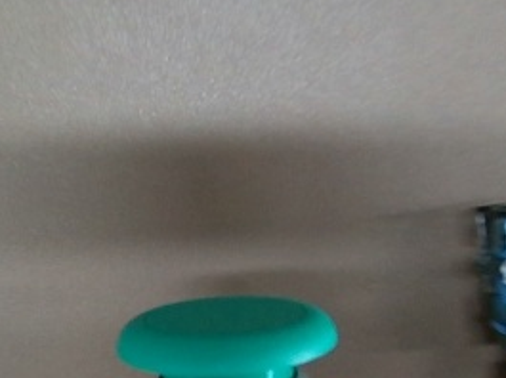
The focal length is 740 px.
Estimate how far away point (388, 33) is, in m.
0.192
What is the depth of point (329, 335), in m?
0.137
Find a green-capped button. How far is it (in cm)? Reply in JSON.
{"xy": [233, 350], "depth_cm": 12.7}
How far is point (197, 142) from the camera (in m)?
0.196
